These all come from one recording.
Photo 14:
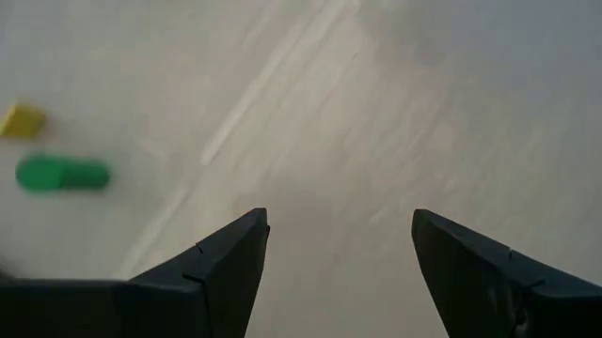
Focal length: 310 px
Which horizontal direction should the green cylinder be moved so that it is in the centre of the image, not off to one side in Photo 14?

Right.

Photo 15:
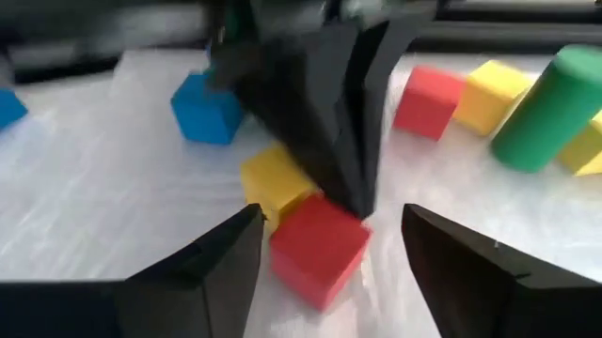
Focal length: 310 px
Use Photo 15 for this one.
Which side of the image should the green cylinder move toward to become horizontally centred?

Left.

